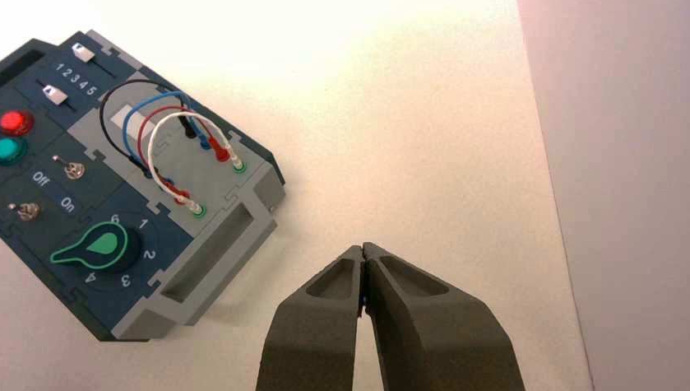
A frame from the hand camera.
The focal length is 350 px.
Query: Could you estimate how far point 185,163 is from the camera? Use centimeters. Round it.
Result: 34cm
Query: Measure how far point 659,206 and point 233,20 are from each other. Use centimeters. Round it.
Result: 56cm
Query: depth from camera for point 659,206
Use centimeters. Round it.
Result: 27cm
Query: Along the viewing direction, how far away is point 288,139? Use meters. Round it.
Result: 0.44m
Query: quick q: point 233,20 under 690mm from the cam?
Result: Yes
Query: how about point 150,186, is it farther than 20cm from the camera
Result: Yes
